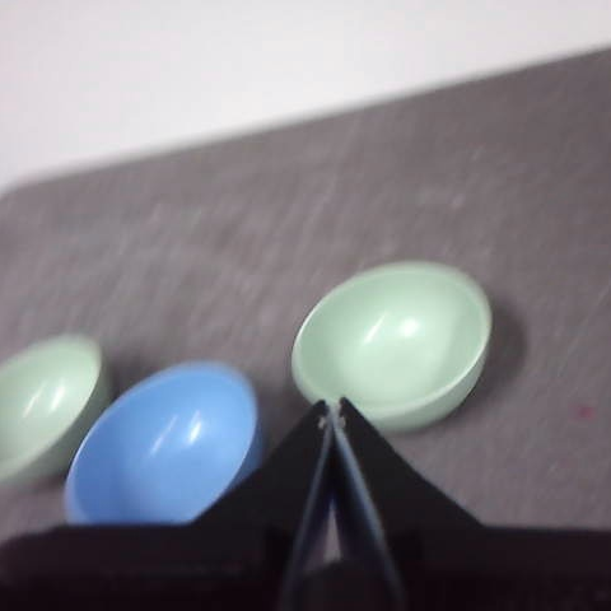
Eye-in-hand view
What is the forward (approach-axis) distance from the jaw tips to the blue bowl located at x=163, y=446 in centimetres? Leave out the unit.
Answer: 25.5
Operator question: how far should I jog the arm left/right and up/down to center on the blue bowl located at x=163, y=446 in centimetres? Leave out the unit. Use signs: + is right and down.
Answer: (-12.9, +18.8)
